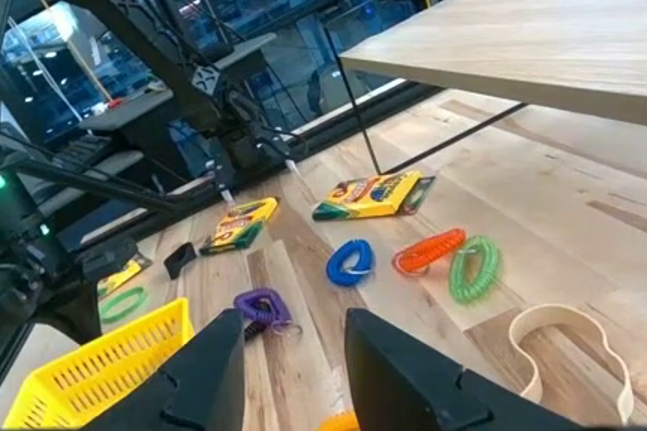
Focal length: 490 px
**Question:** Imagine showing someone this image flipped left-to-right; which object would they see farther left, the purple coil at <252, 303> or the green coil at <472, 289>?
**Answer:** The green coil

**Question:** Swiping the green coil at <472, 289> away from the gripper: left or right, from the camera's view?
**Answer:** Right

